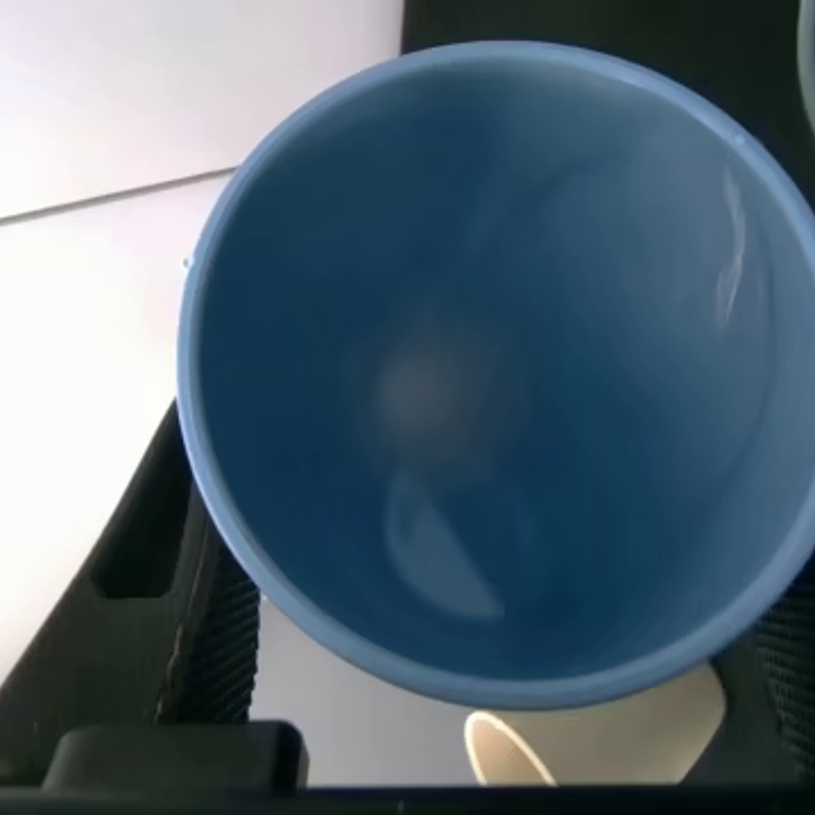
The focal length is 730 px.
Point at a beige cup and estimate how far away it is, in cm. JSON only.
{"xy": [601, 743], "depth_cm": 30.4}
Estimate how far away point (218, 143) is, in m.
0.393
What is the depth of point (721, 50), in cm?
22.3
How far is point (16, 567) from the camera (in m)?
0.509
